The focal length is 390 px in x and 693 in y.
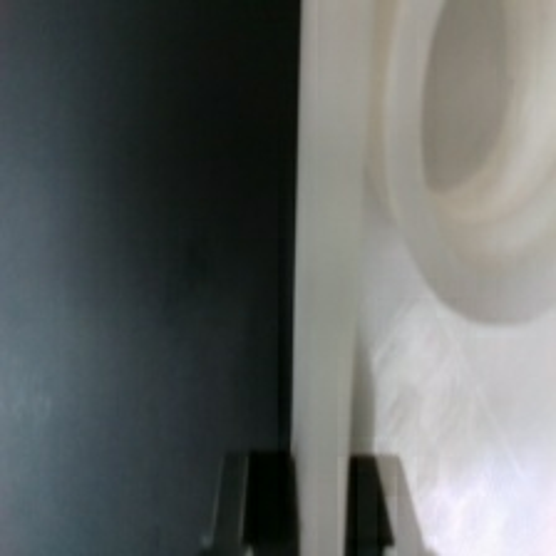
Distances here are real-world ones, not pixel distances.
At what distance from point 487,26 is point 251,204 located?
0.05 metres

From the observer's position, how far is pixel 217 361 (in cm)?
9.1

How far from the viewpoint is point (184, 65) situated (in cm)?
7.7

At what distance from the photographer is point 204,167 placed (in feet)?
0.27

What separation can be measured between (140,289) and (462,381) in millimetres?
75

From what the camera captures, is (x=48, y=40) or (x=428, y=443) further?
(x=428, y=443)

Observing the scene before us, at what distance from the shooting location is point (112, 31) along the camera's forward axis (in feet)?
0.25

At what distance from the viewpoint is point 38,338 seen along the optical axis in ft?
0.29

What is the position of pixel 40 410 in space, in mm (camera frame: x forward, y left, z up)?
(93, 57, -18)

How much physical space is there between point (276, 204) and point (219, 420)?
0.03m

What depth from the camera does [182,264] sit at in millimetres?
86

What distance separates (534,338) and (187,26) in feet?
0.28

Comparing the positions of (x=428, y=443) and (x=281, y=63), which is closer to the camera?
(x=281, y=63)

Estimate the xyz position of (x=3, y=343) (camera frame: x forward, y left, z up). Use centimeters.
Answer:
(9.0, 6.4, -0.9)

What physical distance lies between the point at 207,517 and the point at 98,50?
66 millimetres

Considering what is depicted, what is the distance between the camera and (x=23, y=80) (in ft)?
0.26

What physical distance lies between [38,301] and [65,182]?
0.02m

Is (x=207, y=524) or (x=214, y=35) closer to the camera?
(x=214, y=35)

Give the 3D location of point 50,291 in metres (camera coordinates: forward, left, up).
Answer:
(0.087, 0.051, -0.002)

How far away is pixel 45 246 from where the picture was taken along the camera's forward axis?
8.5 cm

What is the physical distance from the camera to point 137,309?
8.8 centimetres
